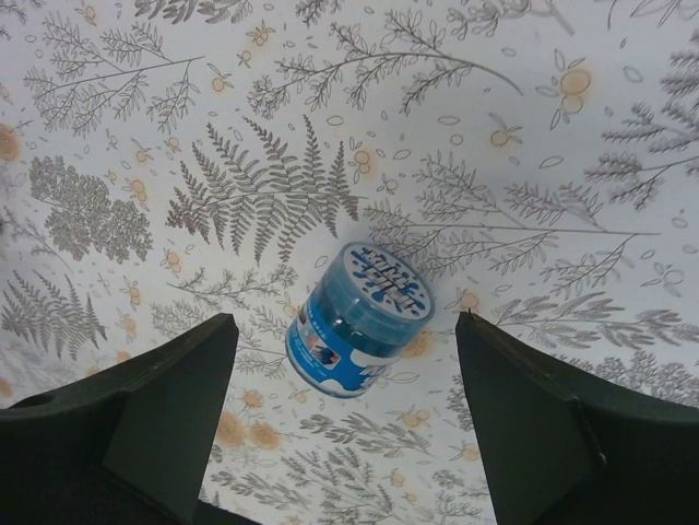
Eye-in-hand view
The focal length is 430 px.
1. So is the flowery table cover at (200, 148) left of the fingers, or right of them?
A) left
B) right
A
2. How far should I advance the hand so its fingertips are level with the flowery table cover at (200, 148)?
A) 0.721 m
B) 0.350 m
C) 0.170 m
C
